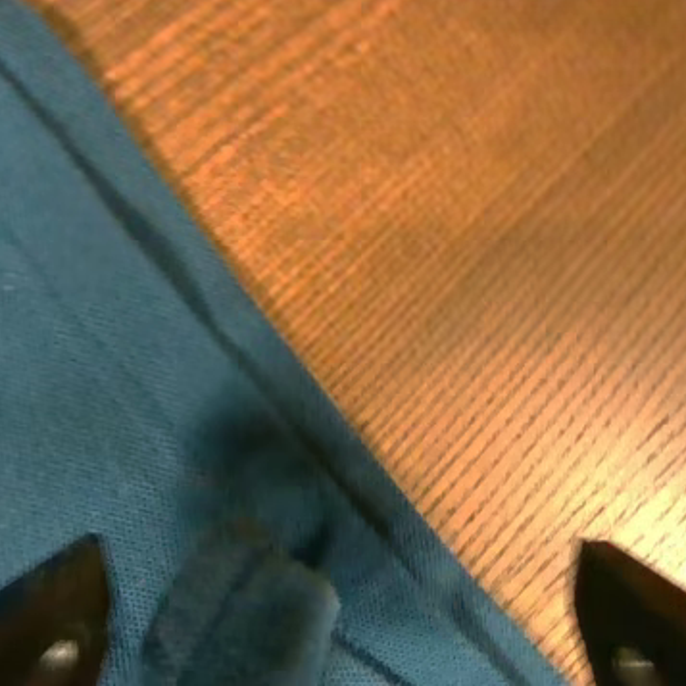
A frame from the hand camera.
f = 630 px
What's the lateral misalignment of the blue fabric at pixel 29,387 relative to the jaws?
Left: 0.06 m.
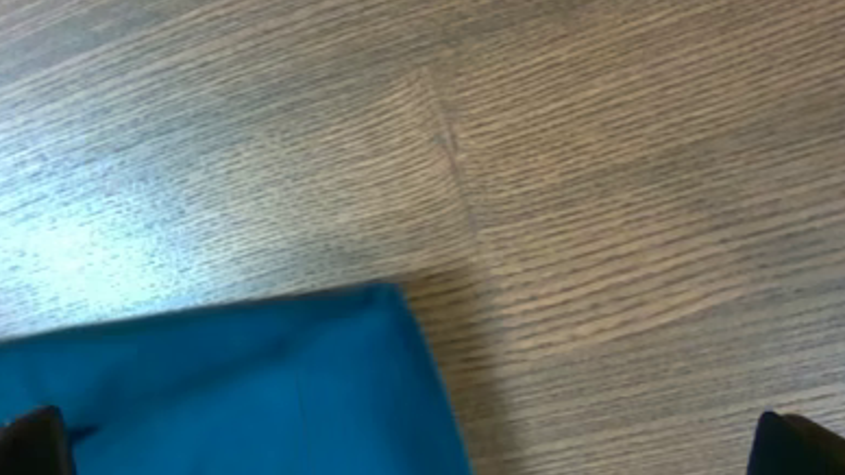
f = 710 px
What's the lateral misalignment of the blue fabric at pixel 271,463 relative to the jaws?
Left: 0.05 m.
